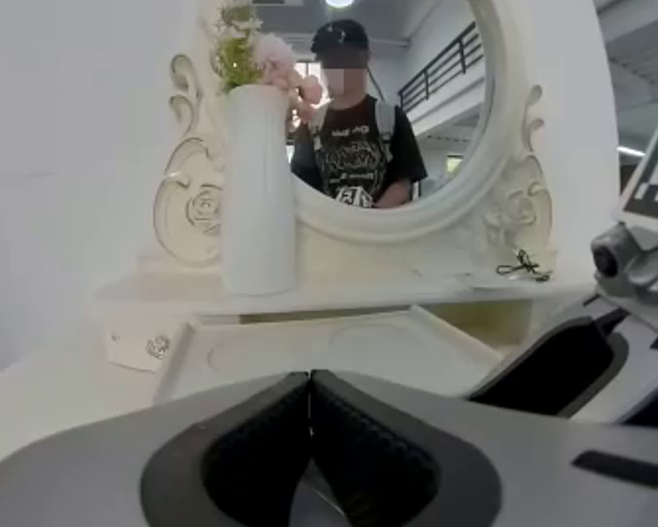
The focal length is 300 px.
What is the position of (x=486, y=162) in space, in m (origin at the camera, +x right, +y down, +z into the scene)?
(0.254, -0.158, 0.430)

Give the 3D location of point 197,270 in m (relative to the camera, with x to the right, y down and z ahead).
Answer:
(-0.186, 0.012, 0.397)

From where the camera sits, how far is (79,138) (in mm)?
349

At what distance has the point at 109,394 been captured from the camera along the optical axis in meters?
0.26

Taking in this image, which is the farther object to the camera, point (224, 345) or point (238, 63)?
point (238, 63)

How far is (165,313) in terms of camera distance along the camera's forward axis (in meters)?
0.28

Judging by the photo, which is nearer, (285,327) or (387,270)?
(285,327)

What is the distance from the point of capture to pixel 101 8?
1.003ft

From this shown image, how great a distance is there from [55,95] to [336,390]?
601 millimetres

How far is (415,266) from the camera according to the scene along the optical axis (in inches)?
18.00

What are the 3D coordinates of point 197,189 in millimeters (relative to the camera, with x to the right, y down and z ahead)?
(-181, -100, 376)

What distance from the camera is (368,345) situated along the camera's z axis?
25.7 centimetres

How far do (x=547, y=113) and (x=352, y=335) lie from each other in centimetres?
53.6

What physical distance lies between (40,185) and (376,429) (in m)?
0.59

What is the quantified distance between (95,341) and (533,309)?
618 mm

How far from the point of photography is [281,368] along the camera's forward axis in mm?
216

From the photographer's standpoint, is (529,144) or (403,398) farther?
(529,144)

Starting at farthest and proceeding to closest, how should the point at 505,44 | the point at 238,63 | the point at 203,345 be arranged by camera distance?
the point at 505,44 > the point at 238,63 > the point at 203,345

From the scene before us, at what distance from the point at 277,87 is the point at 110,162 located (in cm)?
27.9

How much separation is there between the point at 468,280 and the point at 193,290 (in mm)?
358

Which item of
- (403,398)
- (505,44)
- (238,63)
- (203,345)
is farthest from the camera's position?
(505,44)

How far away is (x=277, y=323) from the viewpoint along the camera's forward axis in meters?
0.29

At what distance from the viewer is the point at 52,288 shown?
390 millimetres
